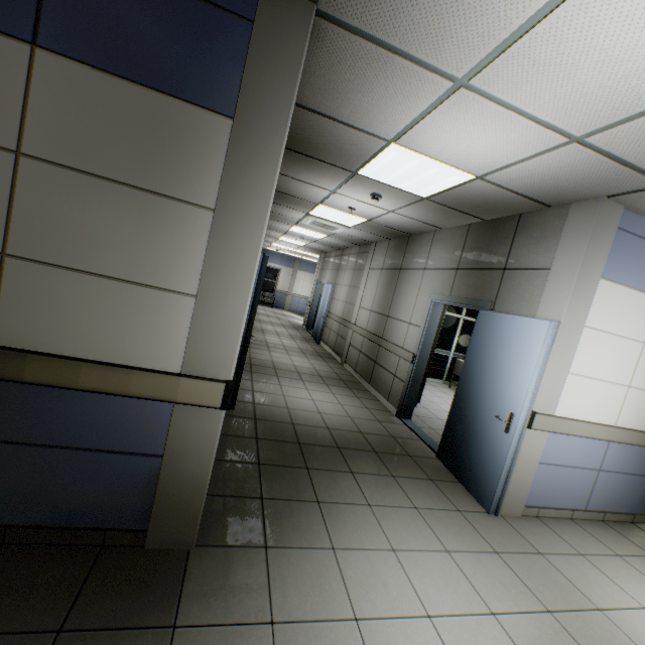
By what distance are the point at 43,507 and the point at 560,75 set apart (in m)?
3.82

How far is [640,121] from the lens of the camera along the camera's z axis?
1.99 metres

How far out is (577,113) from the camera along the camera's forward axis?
2.05m

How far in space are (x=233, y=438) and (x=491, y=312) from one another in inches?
131

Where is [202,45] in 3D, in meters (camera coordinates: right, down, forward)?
(-0.63, -1.45, 1.68)

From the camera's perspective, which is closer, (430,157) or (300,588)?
(300,588)

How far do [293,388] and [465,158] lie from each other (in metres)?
4.24

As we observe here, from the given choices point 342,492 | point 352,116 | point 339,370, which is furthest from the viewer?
point 339,370

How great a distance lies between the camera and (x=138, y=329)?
5.99 feet

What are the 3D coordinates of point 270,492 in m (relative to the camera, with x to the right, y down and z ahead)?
(-0.45, 1.48, 2.81)

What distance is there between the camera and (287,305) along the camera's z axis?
792 inches

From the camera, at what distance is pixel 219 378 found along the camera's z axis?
195cm

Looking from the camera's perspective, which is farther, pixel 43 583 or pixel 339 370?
pixel 339 370

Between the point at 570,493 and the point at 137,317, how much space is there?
4.63m

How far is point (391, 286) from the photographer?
686cm

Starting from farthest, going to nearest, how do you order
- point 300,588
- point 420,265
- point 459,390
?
point 420,265 → point 459,390 → point 300,588

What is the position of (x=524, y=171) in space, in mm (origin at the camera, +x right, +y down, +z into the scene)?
(1833, -1367, 2926)

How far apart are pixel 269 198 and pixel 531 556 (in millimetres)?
3630

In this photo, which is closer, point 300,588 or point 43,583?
point 43,583

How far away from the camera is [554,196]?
3.25 meters

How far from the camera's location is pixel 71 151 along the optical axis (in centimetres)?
162

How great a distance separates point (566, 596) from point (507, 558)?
0.41 m

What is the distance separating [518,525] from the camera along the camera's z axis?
128 inches
